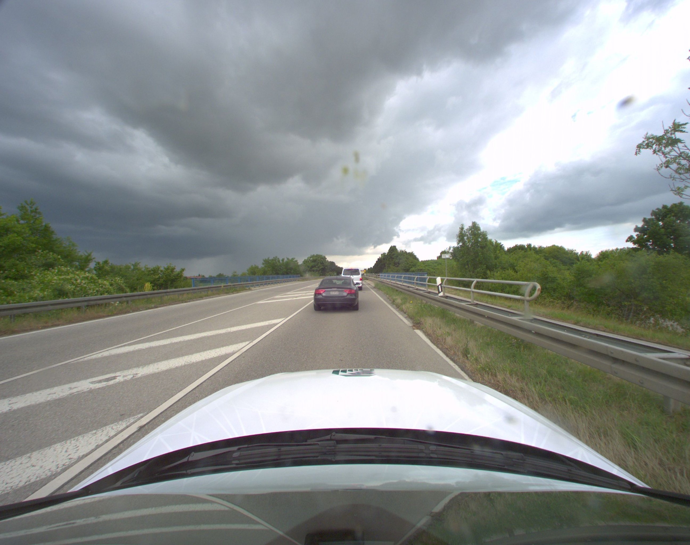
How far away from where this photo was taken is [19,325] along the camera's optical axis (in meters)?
7.13

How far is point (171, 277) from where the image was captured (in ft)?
61.5

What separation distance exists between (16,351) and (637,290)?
51.7 ft

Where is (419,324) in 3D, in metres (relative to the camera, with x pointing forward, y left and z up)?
(7.40, -2.01, -1.51)

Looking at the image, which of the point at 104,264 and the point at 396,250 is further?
the point at 396,250

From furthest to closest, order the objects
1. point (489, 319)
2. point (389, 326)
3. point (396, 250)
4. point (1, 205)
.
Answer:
point (396, 250) → point (1, 205) → point (389, 326) → point (489, 319)

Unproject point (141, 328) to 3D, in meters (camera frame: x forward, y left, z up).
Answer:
(7.46, 6.01, -1.65)

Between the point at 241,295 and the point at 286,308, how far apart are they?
8991 millimetres

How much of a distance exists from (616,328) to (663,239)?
109ft

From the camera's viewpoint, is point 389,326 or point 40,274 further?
point 40,274

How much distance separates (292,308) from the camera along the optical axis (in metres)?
11.3

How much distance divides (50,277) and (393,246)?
5470 centimetres

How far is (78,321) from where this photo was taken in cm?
862

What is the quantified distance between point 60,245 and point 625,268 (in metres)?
24.2

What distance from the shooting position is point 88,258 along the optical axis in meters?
14.4

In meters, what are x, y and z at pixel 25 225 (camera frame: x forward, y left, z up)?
(12.57, 15.78, 2.19)

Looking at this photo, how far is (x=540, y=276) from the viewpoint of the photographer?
10694mm

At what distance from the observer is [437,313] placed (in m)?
7.47

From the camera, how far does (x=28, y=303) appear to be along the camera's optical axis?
30.7 feet

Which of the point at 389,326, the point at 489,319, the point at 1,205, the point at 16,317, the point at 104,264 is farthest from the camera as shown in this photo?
the point at 104,264

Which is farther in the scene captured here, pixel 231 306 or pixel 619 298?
pixel 231 306

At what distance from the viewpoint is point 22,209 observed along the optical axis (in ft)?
42.1

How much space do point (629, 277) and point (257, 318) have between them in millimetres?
11504
